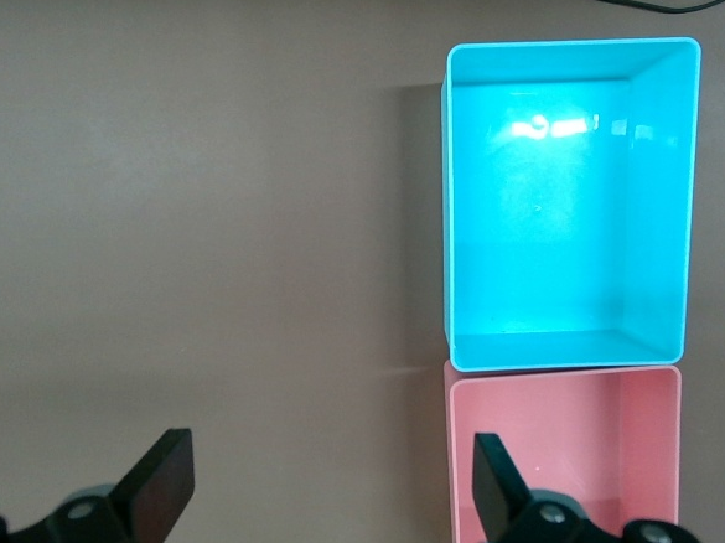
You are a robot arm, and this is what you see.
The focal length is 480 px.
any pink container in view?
Yes, there is one.
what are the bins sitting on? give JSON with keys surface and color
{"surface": "plain smooth flat surface", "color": "grey-brown"}
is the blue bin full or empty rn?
The blue bin is empty.
The pink bin at column 564, row 454: less than 40 inches from camera?
Yes.
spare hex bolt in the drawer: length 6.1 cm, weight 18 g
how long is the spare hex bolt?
The spare hex bolt is 6.1 cm long.
Given point column 378, row 531 and point column 450, row 388, return the one closer to the camera. Answer in a sentence.
Point column 450, row 388 is closest.
